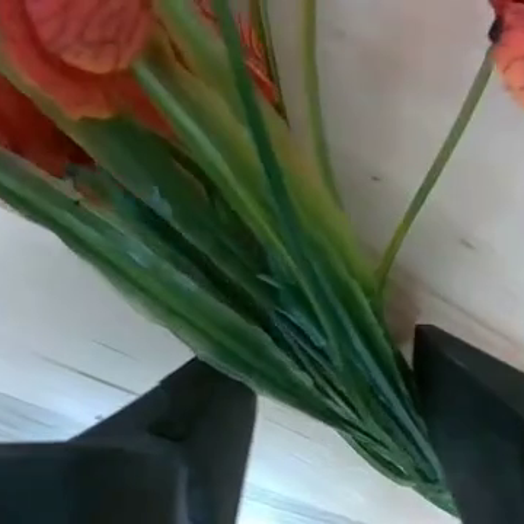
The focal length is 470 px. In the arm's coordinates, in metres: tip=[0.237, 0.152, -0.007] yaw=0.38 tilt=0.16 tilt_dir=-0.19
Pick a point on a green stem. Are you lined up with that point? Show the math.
Green stem: pixel (482, 77)
Going straight down, the gripper lands at: (335, 348)
Error right in the image ≈ 0.027 m
Error up in the image ≈ 0.058 m
Image right, in the arm's axes = (cos(yaw), sin(yaw)) = (cos(0.38), sin(0.38)) = (0.929, 0.371)
Image up, in the arm's axes = (-sin(yaw), cos(yaw)) = (-0.371, 0.929)
Move = error right × image right + error up × image up = 0.027 × (0.929, 0.371) + 0.058 × (-0.371, 0.929) = (0.004, 0.064) m
New position = tip + move = (0.237, 0.152) + (0.004, 0.064) = (0.241, 0.216) m
Length of the move = √(0.004² + 0.064²) = 0.064 m
Lined up (within 0.02 m)? 0.064 ≥ 0.02, so no
